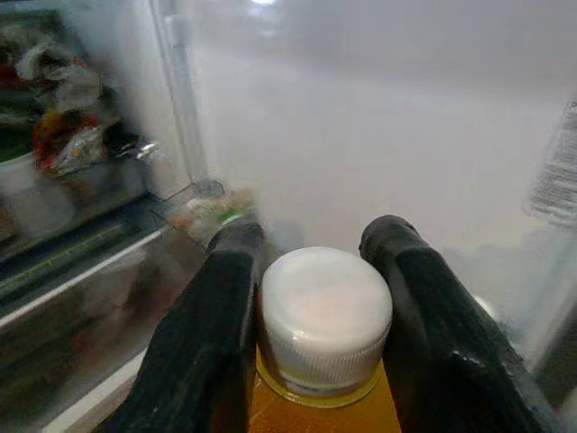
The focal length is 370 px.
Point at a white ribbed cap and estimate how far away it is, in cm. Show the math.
Position in the image: (325, 301)
Edge pixels: (325, 247), (325, 394)
Size in pixels = 394 - 247 = 147 px
Physical size ≈ 3.0 cm
Depth = focal length × physical size / size in pixels = 370 × 3.0 / 147 = 7.6 cm
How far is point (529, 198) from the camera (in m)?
0.278
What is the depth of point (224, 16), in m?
0.422
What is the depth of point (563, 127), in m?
0.243
